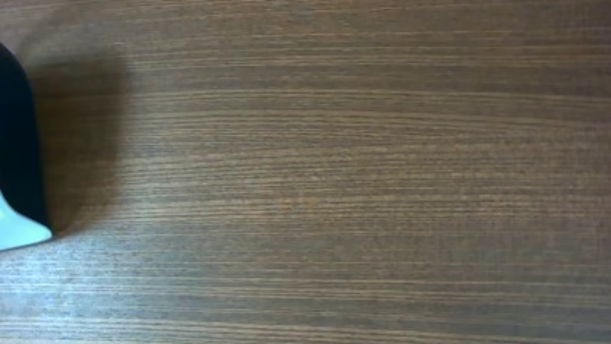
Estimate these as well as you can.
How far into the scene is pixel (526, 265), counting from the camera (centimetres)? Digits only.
24.5
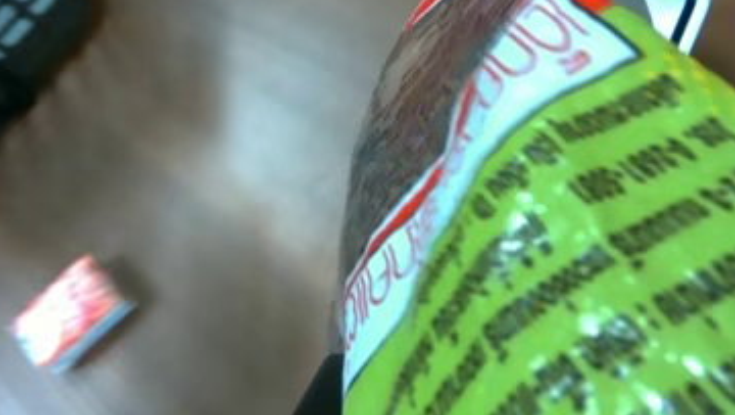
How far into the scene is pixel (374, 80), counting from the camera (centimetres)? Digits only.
53.3
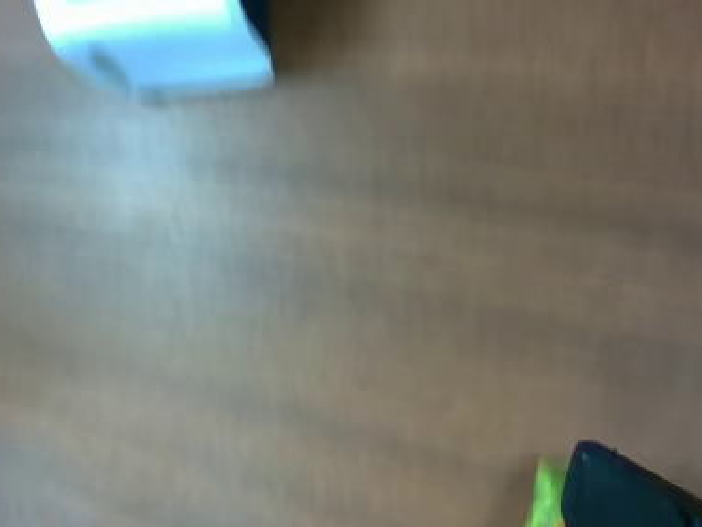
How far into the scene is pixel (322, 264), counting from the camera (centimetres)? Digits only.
26.4
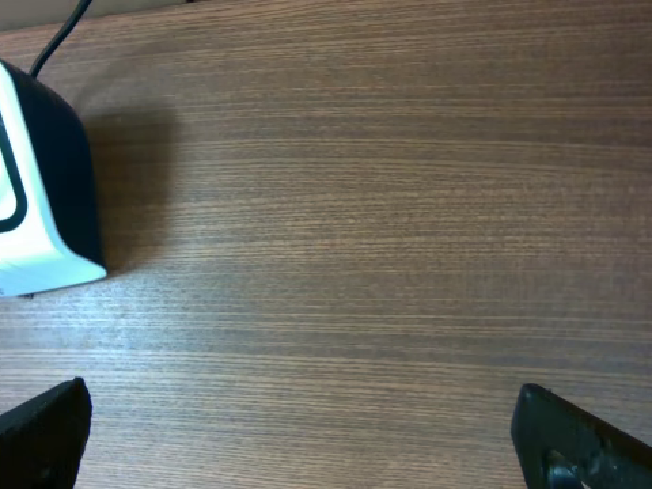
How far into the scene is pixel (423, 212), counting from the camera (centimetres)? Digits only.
25.8
